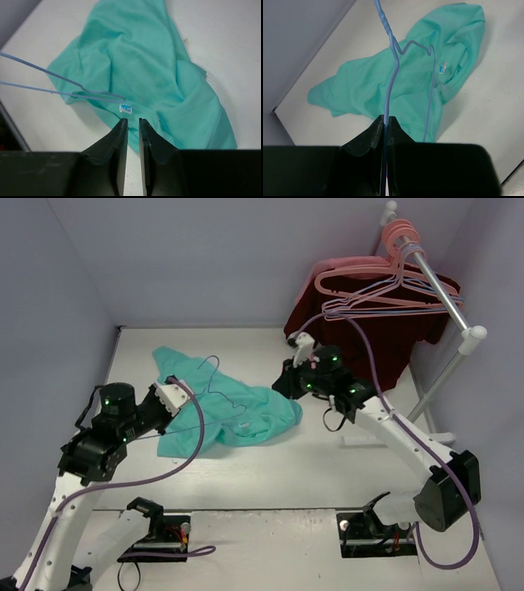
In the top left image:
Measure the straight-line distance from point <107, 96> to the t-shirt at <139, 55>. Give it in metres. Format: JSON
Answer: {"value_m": 0.11}
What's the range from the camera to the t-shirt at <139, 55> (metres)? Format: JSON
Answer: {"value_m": 0.39}
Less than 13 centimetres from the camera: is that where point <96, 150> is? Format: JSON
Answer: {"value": true}
